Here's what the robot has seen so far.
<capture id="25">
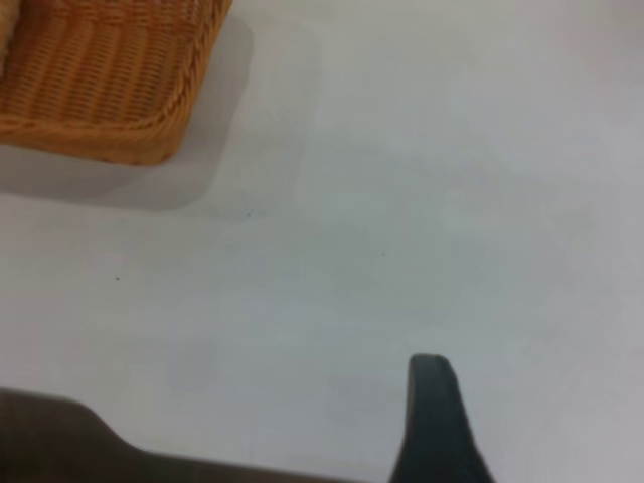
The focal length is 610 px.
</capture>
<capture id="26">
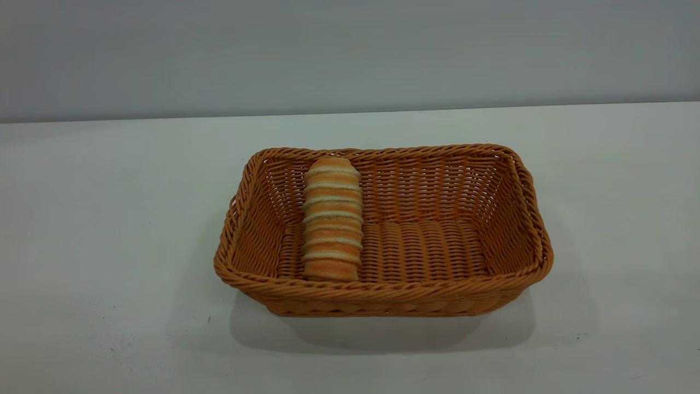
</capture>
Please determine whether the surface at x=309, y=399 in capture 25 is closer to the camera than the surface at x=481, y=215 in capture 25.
yes

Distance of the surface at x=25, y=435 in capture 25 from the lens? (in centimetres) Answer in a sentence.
Its depth is about 38.5 cm.

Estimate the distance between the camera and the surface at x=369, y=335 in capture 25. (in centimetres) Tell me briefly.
About 42.9 cm from the camera.

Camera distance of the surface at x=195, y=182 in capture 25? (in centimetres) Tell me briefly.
Looks like 46.8 cm.

